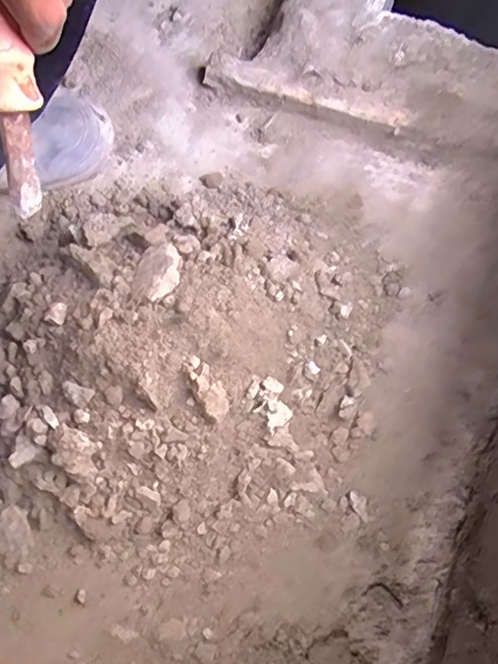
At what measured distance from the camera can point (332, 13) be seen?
0.603m

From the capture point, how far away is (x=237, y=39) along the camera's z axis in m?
0.651

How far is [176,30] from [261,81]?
13.6 centimetres

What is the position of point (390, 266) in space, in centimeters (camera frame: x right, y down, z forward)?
(14.8, -6.8, 57.1)

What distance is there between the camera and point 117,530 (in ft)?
1.605

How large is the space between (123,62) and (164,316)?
0.352 meters

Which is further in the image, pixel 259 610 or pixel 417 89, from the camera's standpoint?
pixel 417 89

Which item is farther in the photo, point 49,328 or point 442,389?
point 442,389

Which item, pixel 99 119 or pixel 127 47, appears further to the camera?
pixel 127 47

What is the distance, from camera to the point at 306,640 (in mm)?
466

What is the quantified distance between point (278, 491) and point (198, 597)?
118mm

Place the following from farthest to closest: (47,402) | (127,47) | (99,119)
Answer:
(127,47) → (99,119) → (47,402)

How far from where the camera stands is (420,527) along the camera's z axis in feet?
1.656

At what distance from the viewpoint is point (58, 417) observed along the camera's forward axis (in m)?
0.453

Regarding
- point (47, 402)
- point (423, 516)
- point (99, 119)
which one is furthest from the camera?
point (99, 119)

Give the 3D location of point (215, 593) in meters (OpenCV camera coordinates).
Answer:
(-0.030, 0.236, 0.486)

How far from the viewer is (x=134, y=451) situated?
18.20 inches

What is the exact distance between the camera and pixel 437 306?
563mm

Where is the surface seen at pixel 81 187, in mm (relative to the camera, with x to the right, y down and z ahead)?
(-182, -157, 589)

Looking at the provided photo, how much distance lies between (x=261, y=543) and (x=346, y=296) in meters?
0.248

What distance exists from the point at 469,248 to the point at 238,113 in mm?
296

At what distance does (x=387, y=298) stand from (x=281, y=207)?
0.478 ft

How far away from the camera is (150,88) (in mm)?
620
